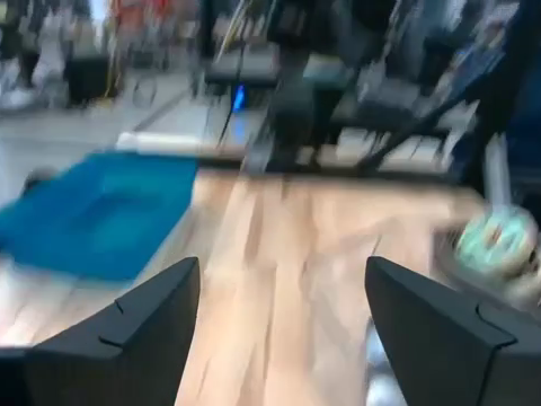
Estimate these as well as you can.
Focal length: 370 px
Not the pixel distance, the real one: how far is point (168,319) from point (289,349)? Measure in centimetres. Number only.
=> 31.3
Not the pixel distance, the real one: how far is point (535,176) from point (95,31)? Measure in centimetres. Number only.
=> 490.7
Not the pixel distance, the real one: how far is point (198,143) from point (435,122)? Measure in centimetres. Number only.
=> 49.9
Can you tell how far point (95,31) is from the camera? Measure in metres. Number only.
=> 4.327
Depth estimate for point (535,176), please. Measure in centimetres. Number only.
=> 74.3
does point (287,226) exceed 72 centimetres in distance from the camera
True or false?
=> False.
